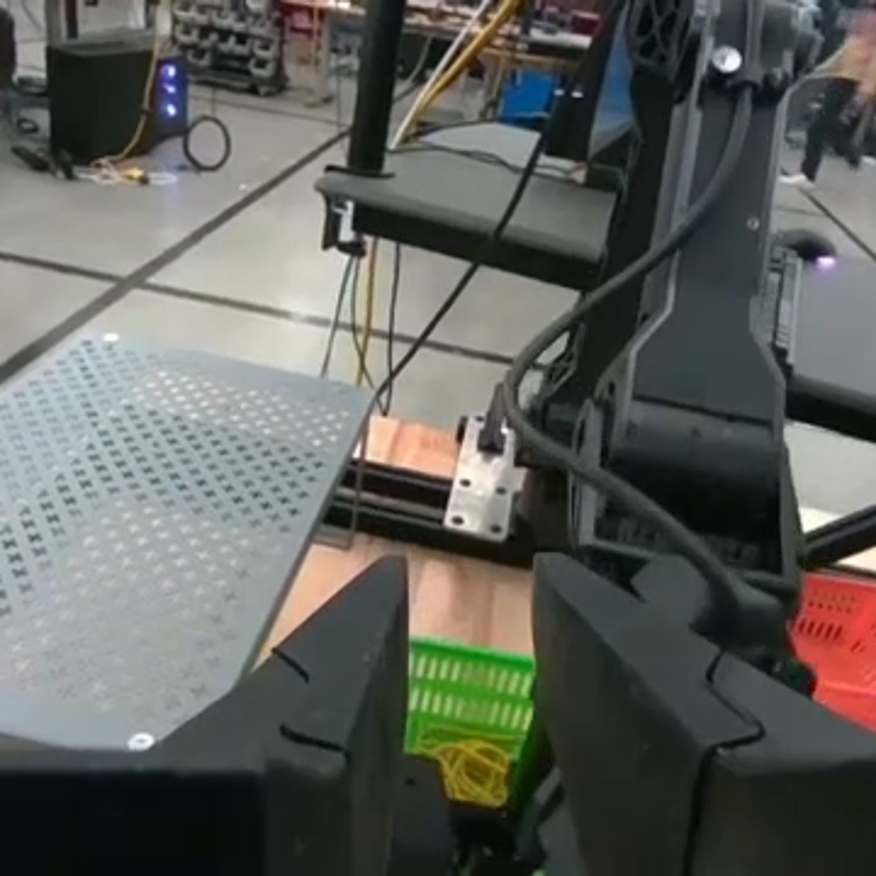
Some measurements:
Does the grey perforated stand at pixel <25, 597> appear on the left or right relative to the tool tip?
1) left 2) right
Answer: 1
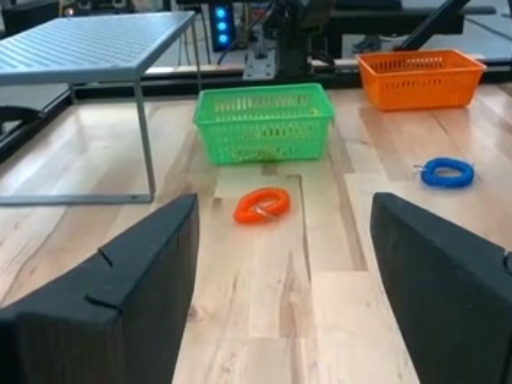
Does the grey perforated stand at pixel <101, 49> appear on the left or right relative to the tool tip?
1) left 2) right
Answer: 1
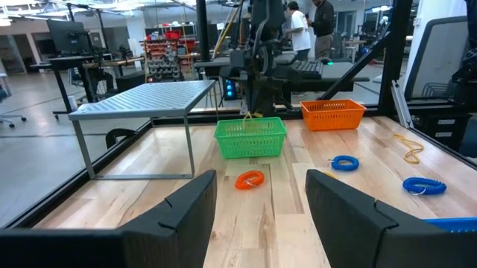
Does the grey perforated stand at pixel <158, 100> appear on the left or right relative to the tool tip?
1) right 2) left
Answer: 2
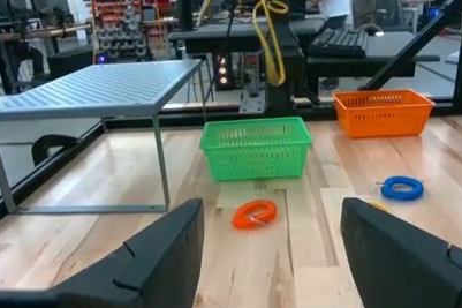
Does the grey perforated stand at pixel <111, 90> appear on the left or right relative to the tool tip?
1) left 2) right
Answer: 1
